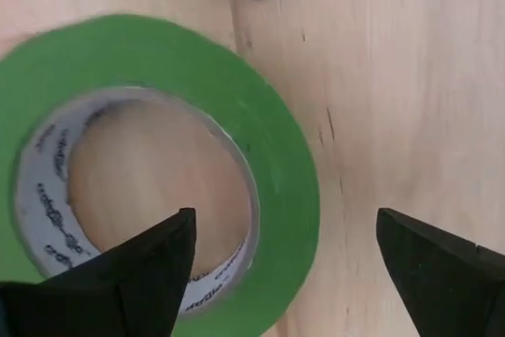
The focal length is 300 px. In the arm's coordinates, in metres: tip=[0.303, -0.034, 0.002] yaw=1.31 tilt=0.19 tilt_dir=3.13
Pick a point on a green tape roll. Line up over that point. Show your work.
Green tape roll: at (115, 51)
Going straight down, the gripper lands at: (290, 224)
Error right in the picture ≈ -0.050 m
Error up in the picture ≈ 0.057 m
Picture right, in the arm's axes = (cos(yaw), sin(yaw)) = (cos(1.31), sin(1.31)) = (0.258, 0.966)
Picture up, in the arm's axes = (-sin(yaw), cos(yaw)) = (-0.966, 0.258)
Move = error right × picture right + error up × picture up = -0.050 × (0.258, 0.966) + 0.057 × (-0.966, 0.258) = (-0.068, -0.034) m
Goal = tip + move = (0.303, -0.034) + (-0.068, -0.034) = (0.235, -0.068) m
Distance to move = √((-0.068)² + (-0.034)²) = 0.076 m
Lined up already (within 0.02 m)? 0.076 ≥ 0.02, so no
